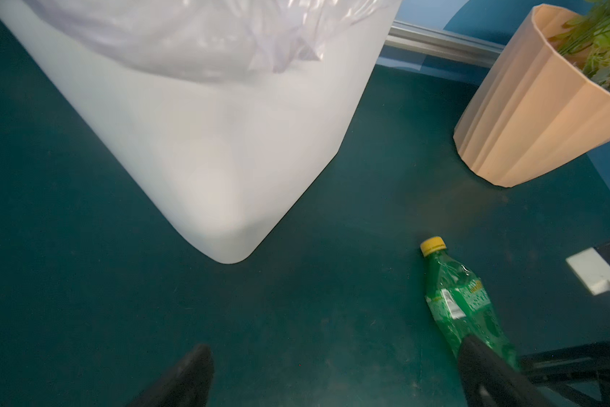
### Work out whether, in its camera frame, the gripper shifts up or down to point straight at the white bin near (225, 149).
up

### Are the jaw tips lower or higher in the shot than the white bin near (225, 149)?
lower

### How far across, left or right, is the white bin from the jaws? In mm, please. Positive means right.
-47

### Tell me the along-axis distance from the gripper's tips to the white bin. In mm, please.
51

